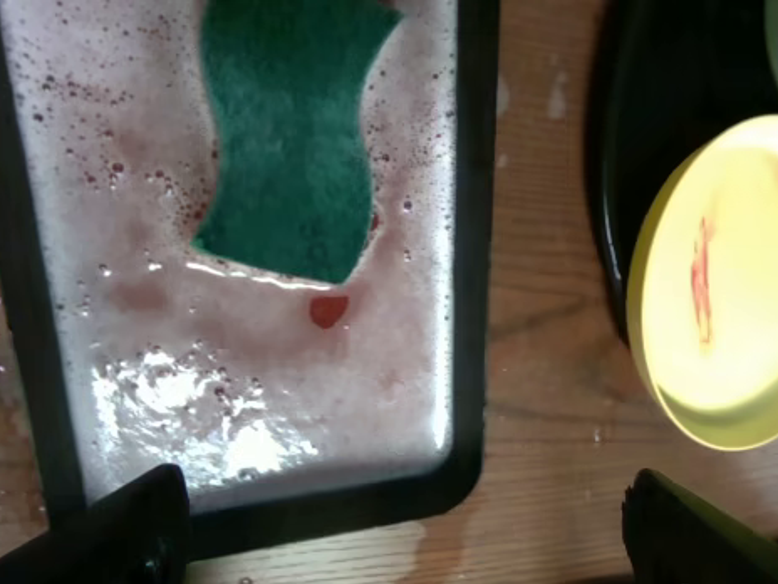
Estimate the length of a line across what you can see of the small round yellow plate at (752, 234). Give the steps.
Real span ≈ 19.5 cm
Edge pixels: (715, 446), (776, 116)
Span in pixels = √((776 − 715)² + (446 − 116)²) = 336 px
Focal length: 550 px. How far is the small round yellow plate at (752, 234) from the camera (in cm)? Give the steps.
Depth = focal length × real span ÷ span in pixels = 550 × 19.5 ÷ 336 = 31.9 cm
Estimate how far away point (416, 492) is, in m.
0.278
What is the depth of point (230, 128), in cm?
20.9
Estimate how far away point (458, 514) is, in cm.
32.2
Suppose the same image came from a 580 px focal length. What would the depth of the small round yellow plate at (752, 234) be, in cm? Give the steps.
Depth = focal length × real span ÷ span in pixels = 580 × 19.5 ÷ 336 = 33.7 cm
